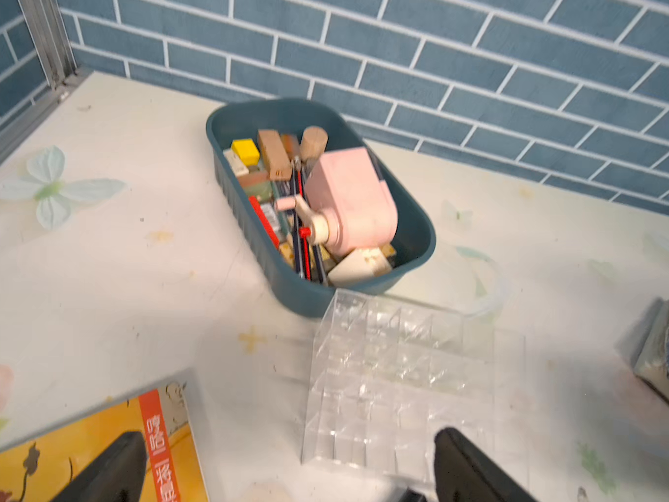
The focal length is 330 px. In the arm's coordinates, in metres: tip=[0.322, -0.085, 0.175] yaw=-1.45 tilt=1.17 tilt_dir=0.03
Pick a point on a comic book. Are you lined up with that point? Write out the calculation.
Comic book: pixel (47, 472)
Where the gripper would land if lowered vertically: (236, 494)
Offset right in the image: about -0.114 m
Offset up in the image: about 0.007 m
Image right, in the arm's axes = (cos(yaw), sin(yaw)) = (cos(-1.45), sin(-1.45)) = (0.121, -0.993)
Image up, in the arm's axes = (-sin(yaw), cos(yaw)) = (0.993, 0.121)
Move = offset right * image right + offset up * image up = -0.114 * (0.121, -0.993) + 0.007 * (0.993, 0.121) = (-0.007, 0.114) m
Goal = tip + move = (0.322, -0.085) + (-0.007, 0.114) = (0.315, 0.029) m
Distance to move = sqrt((-0.007)^2 + 0.114^2) = 0.114 m
Lined up (within 0.02 m)? 0.114 >= 0.02, so no
